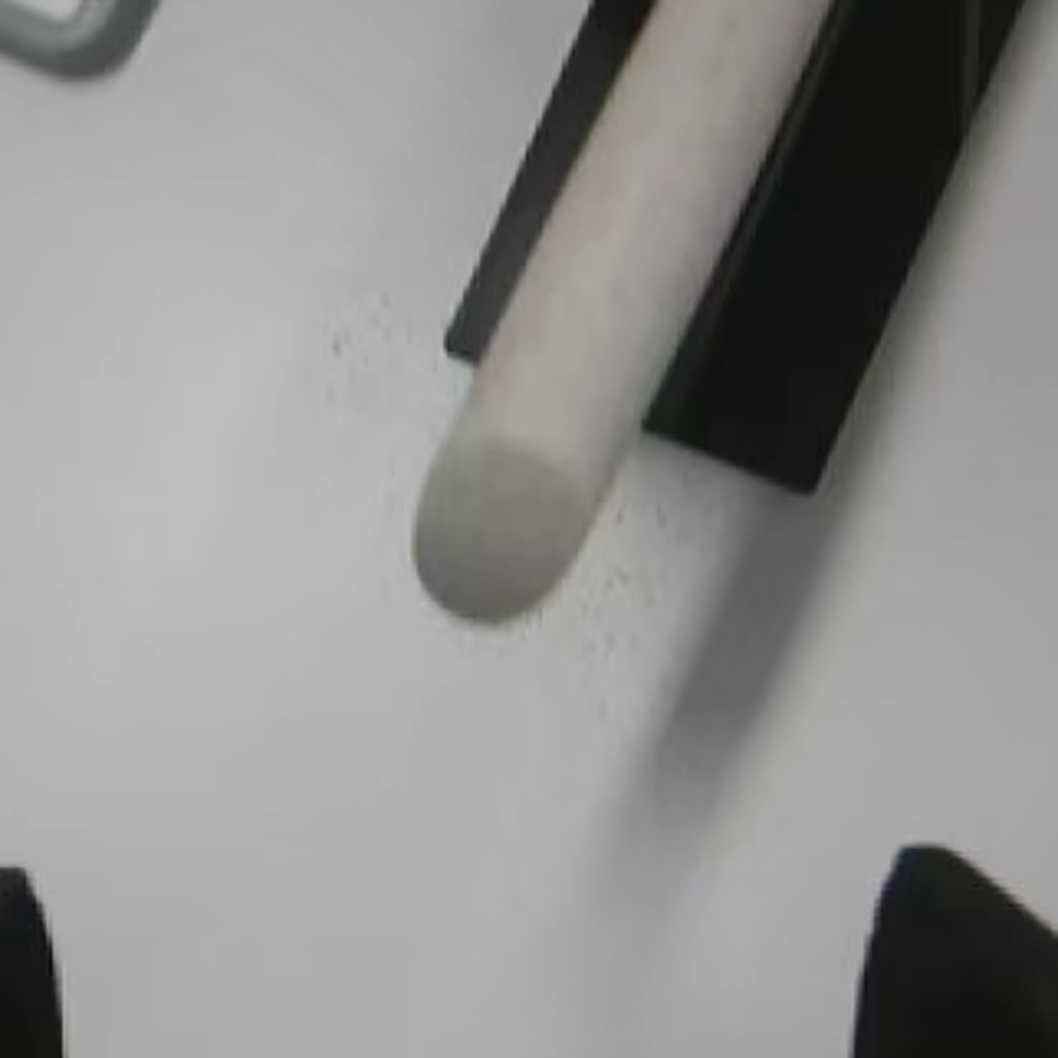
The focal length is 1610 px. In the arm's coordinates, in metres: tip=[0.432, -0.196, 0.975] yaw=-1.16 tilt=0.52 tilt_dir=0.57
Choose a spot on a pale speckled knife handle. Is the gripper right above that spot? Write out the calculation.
Pale speckled knife handle: at (681, 139)
Spot straight below the gripper: (538, 873)
Offset right in the picture ≈ 0.020 m
Offset up in the picture ≈ 0.084 m
Picture right, in the arm's axes = (cos(yaw), sin(yaw)) = (cos(-1.16), sin(-1.16)) = (0.399, -0.917)
Picture up, in the arm's axes = (-sin(yaw), cos(yaw)) = (0.917, 0.399)
Move = offset right * picture right + offset up * picture up = 0.020 * (0.399, -0.917) + 0.084 * (0.917, 0.399) = (0.085, 0.015) m
Target = tip + move = (0.432, -0.196) + (0.085, 0.015) = (0.517, -0.181) m
Distance to move = sqrt(0.085^2 + 0.015^2) = 0.086 m
Lined up (within 0.02 m)? 0.086 >= 0.02, so no
